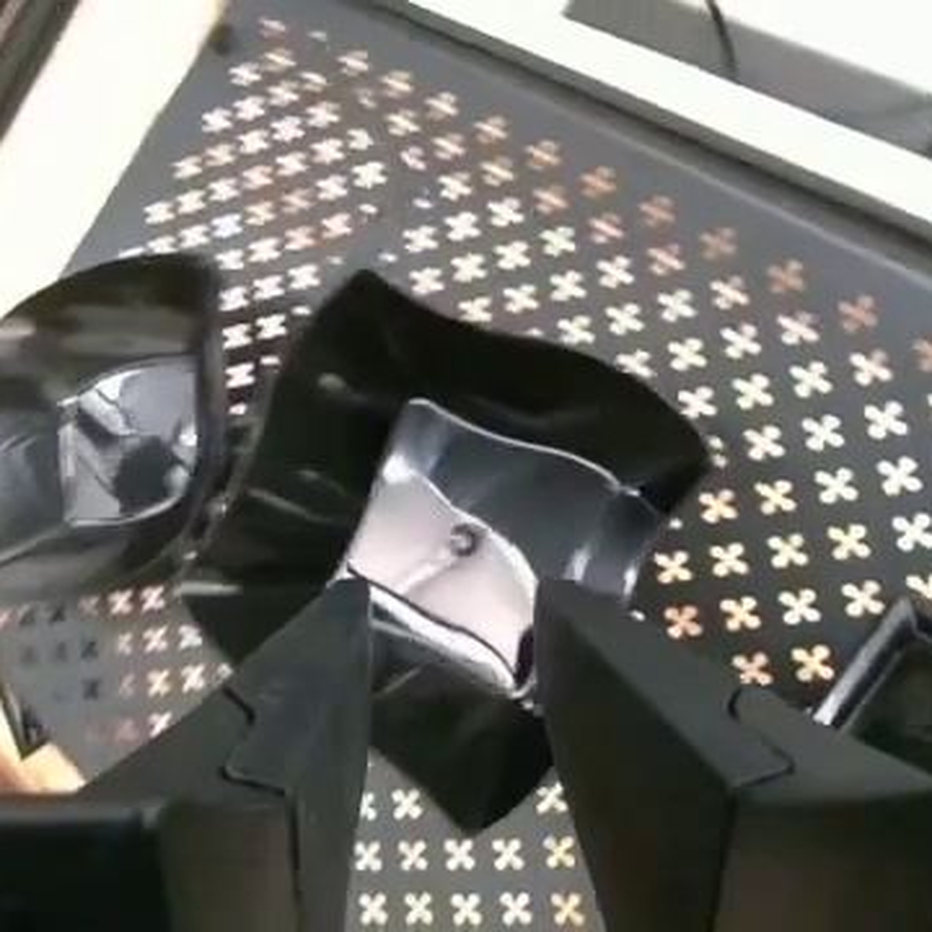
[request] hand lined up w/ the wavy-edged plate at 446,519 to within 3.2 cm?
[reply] yes
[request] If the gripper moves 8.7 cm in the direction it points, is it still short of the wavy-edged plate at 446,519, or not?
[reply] no
